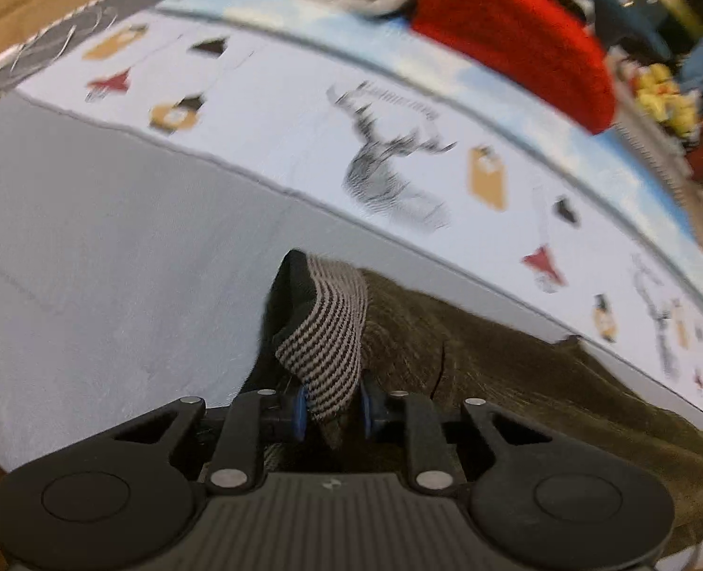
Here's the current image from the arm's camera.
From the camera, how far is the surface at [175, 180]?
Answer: 30.1 cm
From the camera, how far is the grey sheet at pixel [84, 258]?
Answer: 23.7 cm
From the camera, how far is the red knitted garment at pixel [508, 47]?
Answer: 65.0 cm
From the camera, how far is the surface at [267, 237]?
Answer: 30.5 cm
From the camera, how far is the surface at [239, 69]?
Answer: 42.0 cm
